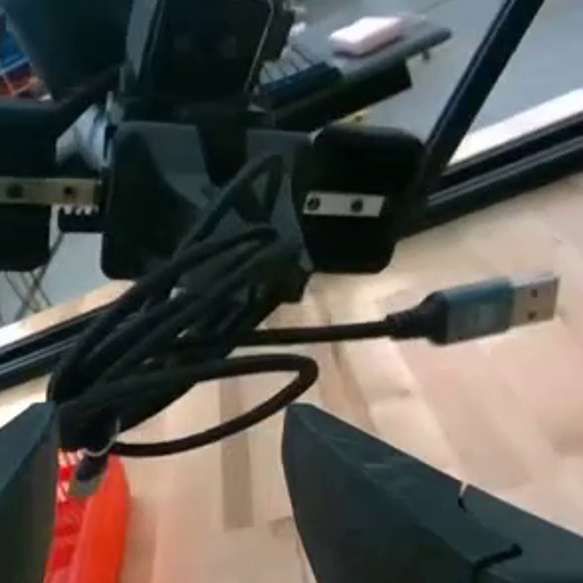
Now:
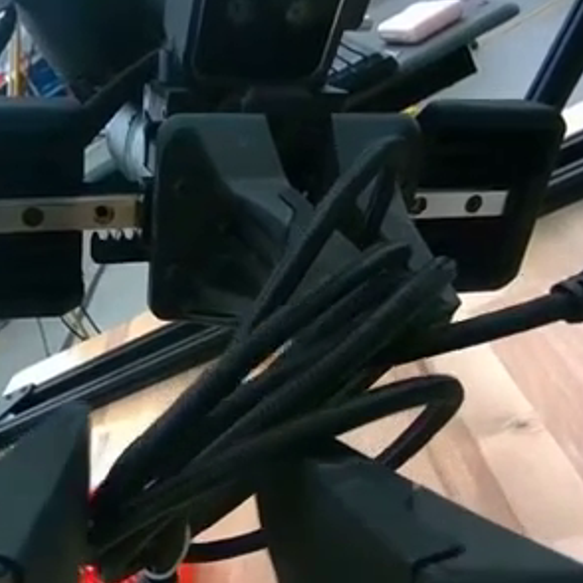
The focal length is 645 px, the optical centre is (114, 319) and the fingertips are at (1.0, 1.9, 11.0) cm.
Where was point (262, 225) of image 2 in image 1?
[186, 210]
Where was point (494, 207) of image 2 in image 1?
[373, 209]
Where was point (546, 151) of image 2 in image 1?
[417, 173]
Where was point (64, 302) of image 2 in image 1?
[33, 258]
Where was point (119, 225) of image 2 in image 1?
[81, 202]
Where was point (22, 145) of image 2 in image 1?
[10, 136]
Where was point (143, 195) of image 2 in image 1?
[101, 180]
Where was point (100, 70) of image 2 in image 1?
[72, 73]
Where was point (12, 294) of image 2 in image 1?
out of view
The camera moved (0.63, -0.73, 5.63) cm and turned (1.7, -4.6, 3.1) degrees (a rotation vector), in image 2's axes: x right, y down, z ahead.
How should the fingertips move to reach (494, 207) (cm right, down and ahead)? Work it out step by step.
In image 1: (373, 209)
Lens distortion: small
With the camera's turn undone = (373, 209) rotated by (-1.7, 4.6, -3.1) degrees = (428, 209)
Shift in x = 428 - 494 = -66 px
Pixels from centre = 428 - 114 = 314 px
Depth = (focal length * move right - pixels from centre * move ahead) / shift = (645 * 0.63 - 314 * 5.63) / (-66) = (406.35 - 1767.82) / (-66) = -1361.47 / (-66) = 20.6 cm
Right of the camera: about 12.3 cm
Down from the camera: about -3.6 cm
Offset = (right, down, depth) - fingertips = (12.3, -3.6, 20.6) - (1.0, 1.9, 11.0) = (11.3, -5.5, 9.6) cm
Between the fingers? no
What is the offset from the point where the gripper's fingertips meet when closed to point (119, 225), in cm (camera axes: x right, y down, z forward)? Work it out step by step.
In image 1: (81, 202)
Lens distortion: small
With the camera's turn undone = (81, 202) rotated by (-1.7, 4.6, -3.1) degrees = (127, 222)
Shift in x = 127 - 119 = 8 px, too small to triangulate
Estimated depth: about 18.7 cm
Right of the camera = (x - centre x) * depth / focal length = (119 - 114) * 18.7 / 645 = 0.1 cm
Down from the camera = (y - centre y) * depth / focal length = (225 - 319) * 18.7 / 645 = -2.7 cm
Offset = (right, down, depth) - fingertips = (0.1, -2.7, 18.7) - (1.0, 1.9, 11.0) = (-0.9, -4.6, 7.7) cm
Between the fingers? no
